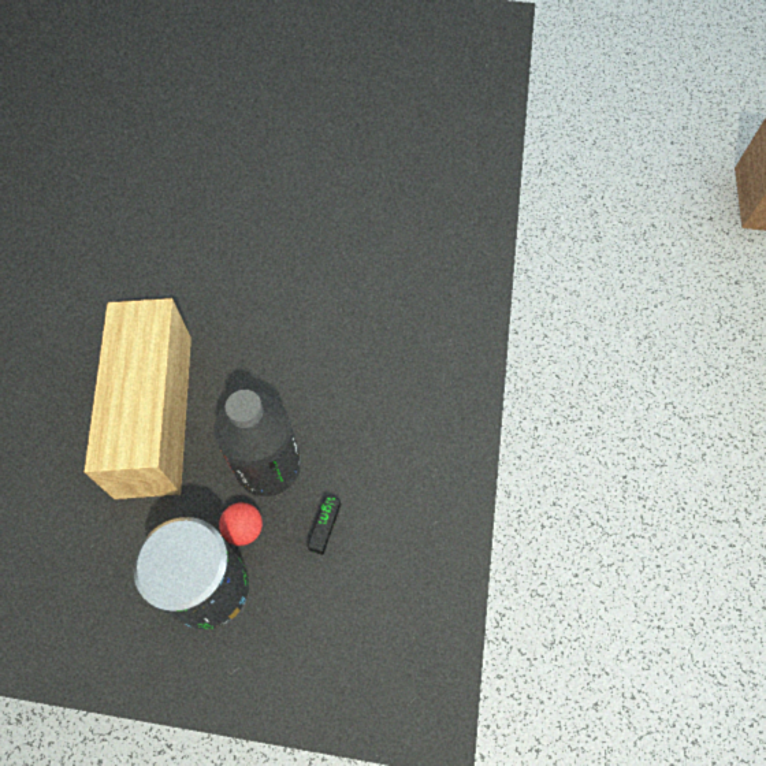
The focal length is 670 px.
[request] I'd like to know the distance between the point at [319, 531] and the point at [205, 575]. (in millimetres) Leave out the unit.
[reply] 136
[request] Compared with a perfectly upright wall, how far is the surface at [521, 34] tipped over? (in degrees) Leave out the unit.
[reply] 90
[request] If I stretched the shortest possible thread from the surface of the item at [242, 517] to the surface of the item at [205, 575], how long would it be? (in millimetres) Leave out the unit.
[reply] 5
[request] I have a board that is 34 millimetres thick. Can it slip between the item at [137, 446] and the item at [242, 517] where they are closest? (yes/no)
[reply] yes
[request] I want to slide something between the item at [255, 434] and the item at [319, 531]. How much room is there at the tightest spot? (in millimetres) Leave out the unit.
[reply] 39
